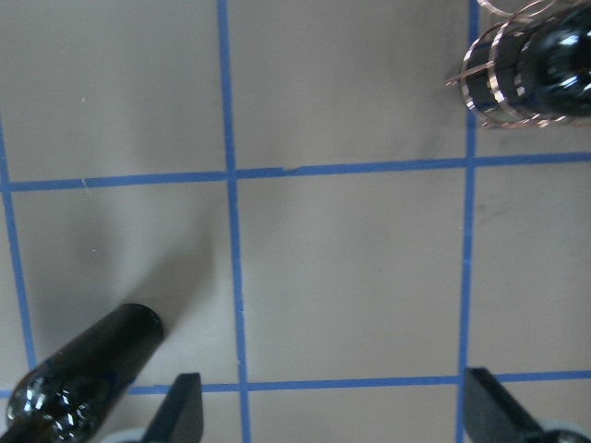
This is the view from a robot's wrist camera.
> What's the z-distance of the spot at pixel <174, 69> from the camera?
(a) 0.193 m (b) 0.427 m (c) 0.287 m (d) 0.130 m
b
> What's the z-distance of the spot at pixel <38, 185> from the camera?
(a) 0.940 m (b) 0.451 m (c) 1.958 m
b
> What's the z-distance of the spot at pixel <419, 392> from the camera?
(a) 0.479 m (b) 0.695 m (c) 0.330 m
a
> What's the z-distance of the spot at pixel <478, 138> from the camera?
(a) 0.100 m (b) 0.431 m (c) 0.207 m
b
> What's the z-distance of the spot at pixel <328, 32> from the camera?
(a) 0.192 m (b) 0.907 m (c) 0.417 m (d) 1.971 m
c
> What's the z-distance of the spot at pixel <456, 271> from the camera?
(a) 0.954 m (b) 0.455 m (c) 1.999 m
b
